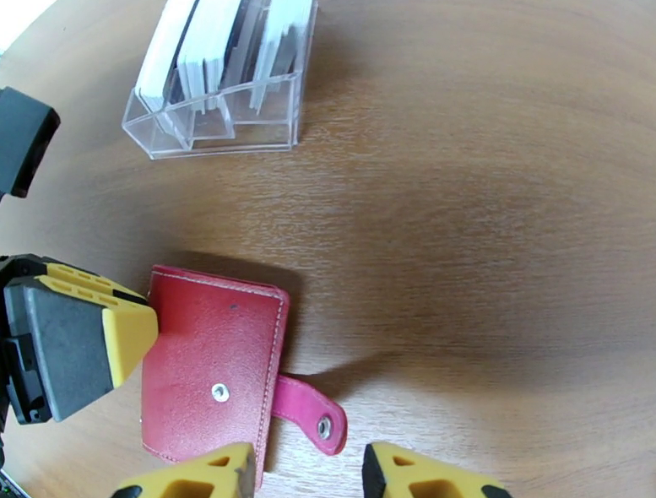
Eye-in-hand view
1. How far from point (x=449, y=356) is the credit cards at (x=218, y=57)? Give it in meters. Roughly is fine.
0.16
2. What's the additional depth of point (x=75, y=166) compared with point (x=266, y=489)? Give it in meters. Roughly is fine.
0.06
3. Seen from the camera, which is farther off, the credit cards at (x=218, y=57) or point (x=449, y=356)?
point (x=449, y=356)
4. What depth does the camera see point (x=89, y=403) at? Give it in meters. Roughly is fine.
0.11
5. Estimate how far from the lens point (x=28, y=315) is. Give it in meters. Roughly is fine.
0.10
